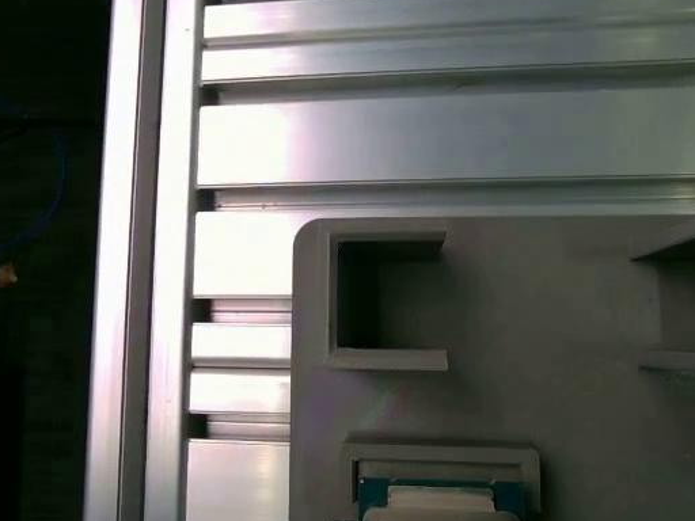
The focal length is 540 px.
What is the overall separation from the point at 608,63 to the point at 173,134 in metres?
0.152

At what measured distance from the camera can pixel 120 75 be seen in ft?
0.639

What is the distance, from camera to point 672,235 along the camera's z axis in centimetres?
15.2

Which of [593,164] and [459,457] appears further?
[593,164]

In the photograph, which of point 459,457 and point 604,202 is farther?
point 604,202

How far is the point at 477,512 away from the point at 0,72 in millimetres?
1363

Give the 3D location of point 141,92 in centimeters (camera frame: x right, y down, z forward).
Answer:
(-7.4, -6.0, 19.1)

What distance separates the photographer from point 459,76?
0.615 feet

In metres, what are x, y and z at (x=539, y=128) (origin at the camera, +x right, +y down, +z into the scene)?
(0.064, -0.044, 0.182)

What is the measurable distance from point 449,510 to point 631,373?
0.078 m

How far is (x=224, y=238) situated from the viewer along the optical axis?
0.186 m

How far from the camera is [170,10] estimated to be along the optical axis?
19.8 centimetres

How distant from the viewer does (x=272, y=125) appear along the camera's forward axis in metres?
0.186

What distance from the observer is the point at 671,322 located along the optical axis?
17.0cm

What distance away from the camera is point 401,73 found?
0.188 meters

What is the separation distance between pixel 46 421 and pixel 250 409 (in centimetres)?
109.5

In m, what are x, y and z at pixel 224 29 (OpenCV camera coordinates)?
(-0.045, -0.084, 0.196)

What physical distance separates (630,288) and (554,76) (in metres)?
0.076

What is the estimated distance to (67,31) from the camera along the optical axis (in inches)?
45.22

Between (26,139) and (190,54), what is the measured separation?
1.124m
